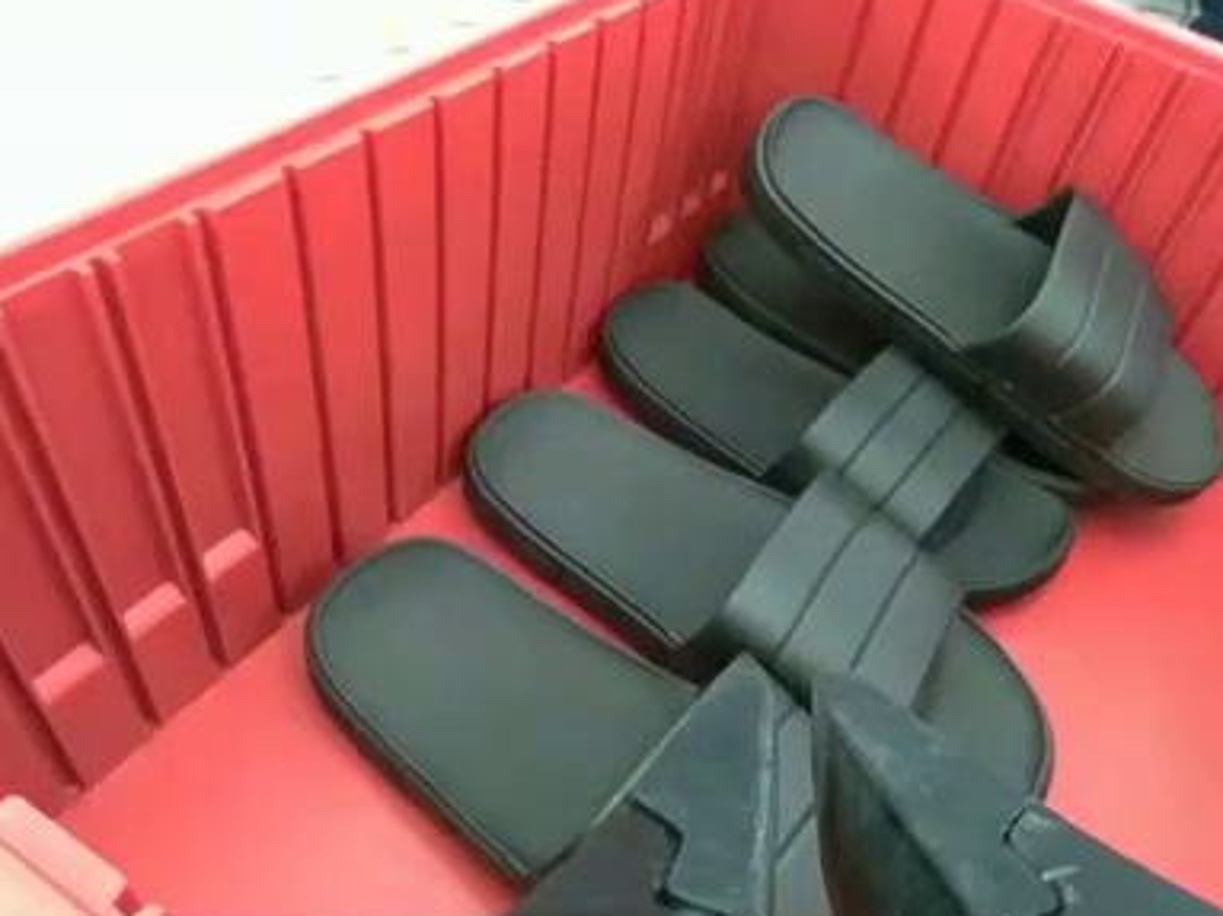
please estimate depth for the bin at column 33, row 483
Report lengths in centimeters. The bin at column 33, row 483 sits 26 centimeters from the camera.
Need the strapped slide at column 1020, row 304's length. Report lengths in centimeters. The true length of the strapped slide at column 1020, row 304, not its pixel size, is 27 centimeters.
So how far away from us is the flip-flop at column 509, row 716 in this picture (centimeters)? Seen from the camera, the flip-flop at column 509, row 716 lies at a depth of 38 centimeters.
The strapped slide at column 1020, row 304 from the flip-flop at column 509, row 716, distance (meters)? A string stretched from the strapped slide at column 1020, row 304 to the flip-flop at column 509, row 716 would measure 0.29 meters.
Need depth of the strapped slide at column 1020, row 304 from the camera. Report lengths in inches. The distance between the lens and the strapped slide at column 1020, row 304 is 19 inches.
